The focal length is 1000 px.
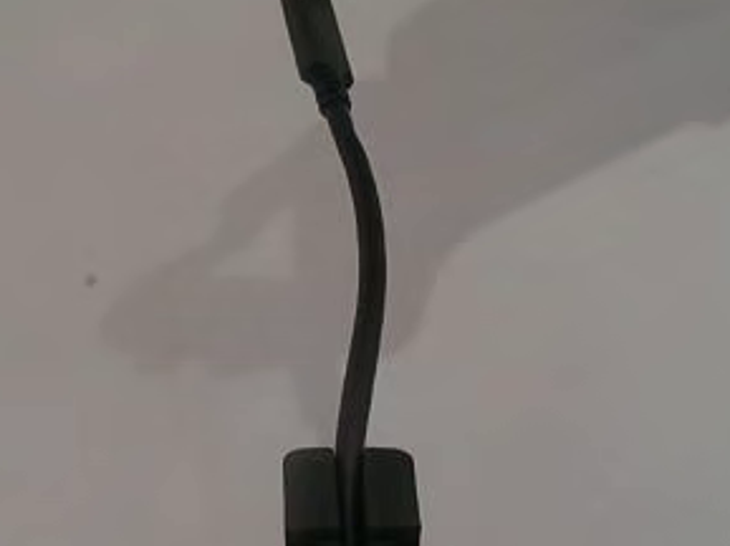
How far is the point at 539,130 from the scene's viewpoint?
0.32m

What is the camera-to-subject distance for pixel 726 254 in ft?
0.89

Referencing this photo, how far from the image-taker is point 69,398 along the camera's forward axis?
356 millimetres

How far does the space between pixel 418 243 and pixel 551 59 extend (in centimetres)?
7.4

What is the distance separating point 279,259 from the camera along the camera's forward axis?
34.9 centimetres

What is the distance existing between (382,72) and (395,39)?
0.01m

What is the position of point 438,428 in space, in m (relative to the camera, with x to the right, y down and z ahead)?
(0.021, 0.044, 0.280)

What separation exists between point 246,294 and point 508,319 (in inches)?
3.97

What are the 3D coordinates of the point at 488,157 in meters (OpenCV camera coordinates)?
(0.038, -0.035, 0.322)

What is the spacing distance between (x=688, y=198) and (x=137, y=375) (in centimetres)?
18.9

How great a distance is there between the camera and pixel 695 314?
0.865 feet

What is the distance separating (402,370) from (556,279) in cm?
5.1

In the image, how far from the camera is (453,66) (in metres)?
0.35

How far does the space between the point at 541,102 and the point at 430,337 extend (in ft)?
0.28

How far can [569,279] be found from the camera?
286 mm

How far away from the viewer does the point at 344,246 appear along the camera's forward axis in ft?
1.11

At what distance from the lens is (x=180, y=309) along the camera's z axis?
35.6 cm

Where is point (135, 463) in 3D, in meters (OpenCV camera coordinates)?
(-0.077, 0.063, 0.324)
